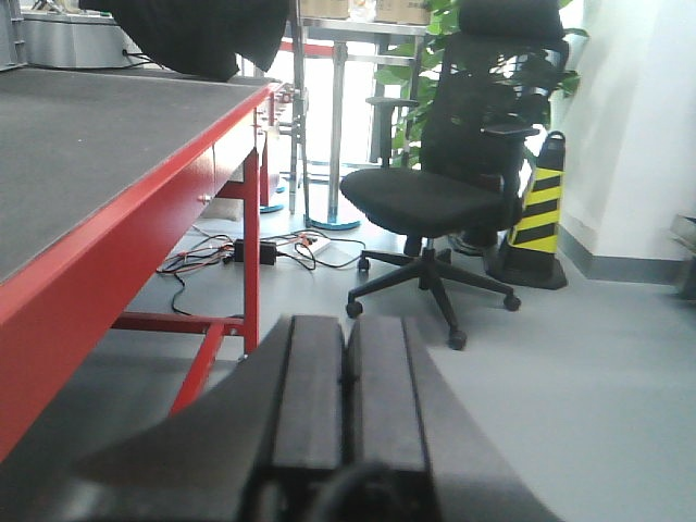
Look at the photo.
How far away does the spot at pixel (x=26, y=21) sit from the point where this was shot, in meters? 1.54 m.
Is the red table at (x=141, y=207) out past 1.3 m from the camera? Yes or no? No.
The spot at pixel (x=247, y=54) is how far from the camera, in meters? 1.59 m.
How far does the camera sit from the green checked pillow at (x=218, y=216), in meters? Green checked pillow not found.
